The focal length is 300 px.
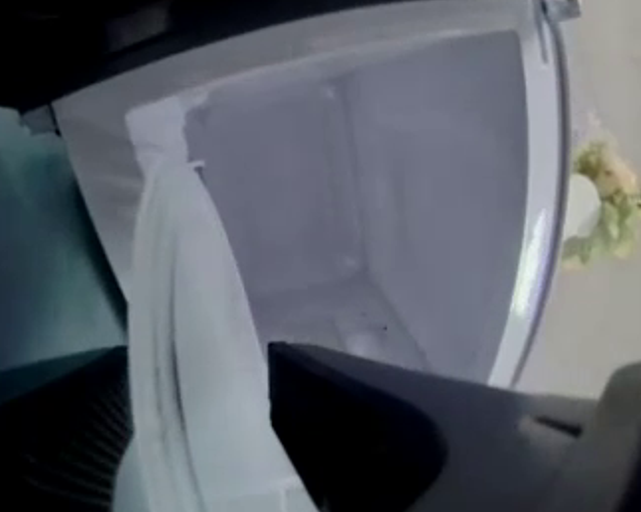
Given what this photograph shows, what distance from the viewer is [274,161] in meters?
0.363

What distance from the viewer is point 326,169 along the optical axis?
0.388m

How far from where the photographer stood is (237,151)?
340 mm

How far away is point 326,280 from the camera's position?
17.56 inches

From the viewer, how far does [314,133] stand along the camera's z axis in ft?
1.190

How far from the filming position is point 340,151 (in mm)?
378

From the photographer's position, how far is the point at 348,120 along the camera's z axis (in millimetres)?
357

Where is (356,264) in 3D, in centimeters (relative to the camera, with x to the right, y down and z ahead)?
(5.1, 1.3, 45.0)

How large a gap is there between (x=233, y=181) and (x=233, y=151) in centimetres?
3.8

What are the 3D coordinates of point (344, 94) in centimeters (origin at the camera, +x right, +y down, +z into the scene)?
(3.8, -19.0, 34.1)

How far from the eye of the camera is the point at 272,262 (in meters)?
0.417

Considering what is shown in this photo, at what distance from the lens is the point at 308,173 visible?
1.261 ft

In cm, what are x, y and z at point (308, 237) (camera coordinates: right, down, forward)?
(-1.6, -2.5, 41.9)
